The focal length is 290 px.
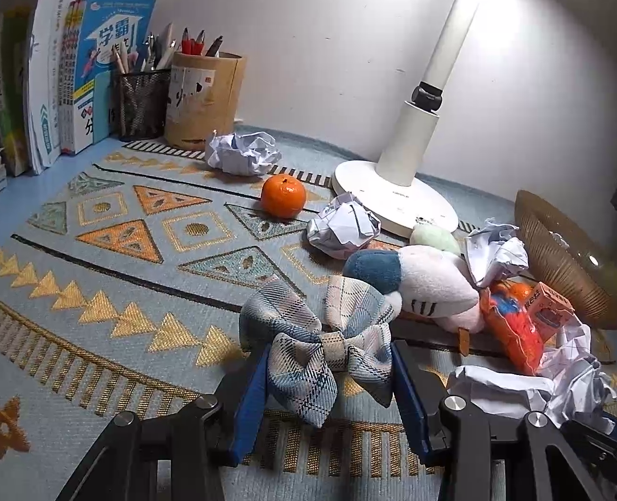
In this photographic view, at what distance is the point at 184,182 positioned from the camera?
262 mm

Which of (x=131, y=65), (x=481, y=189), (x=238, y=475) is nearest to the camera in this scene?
(x=238, y=475)

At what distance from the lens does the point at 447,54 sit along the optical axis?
24.0 centimetres

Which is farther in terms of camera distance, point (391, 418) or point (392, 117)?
point (392, 117)

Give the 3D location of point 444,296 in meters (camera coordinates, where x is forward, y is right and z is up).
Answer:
(0.144, 0.074, -0.024)

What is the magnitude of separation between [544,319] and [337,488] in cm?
20.0

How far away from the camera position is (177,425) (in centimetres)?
6.1

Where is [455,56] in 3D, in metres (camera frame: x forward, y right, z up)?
(0.241, 0.158, 0.223)

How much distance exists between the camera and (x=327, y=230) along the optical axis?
0.208 meters

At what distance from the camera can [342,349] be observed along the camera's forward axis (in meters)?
0.103

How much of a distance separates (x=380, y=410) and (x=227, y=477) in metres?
0.086

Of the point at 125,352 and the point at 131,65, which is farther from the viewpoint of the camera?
the point at 131,65

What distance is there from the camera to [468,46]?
0.907ft

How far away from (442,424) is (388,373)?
3.6cm

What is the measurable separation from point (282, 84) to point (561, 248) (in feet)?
1.289

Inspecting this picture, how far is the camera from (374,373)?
0.099 m

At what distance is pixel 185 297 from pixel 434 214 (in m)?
0.263

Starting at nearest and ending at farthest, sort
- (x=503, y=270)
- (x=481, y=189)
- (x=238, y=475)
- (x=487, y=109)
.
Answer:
(x=238, y=475), (x=503, y=270), (x=487, y=109), (x=481, y=189)

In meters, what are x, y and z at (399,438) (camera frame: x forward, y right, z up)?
(0.122, 0.046, -0.097)

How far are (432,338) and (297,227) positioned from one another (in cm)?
14.0

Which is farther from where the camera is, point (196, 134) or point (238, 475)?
point (196, 134)

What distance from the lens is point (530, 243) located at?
265 millimetres

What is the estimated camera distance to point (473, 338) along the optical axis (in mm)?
190
